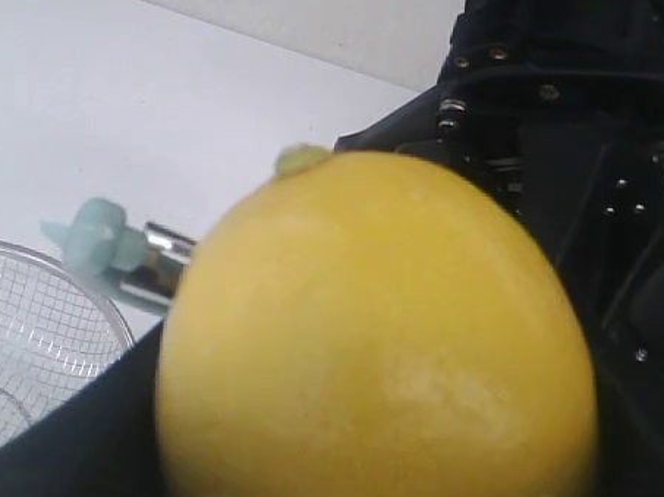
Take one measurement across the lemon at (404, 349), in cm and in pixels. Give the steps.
Physical size ≈ 5.1 cm
Edges: (160, 349), (587, 349)
Size in the image = 587 - 160 = 427 px
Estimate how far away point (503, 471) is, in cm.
7.5
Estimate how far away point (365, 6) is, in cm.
91.2
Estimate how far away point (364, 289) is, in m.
0.08
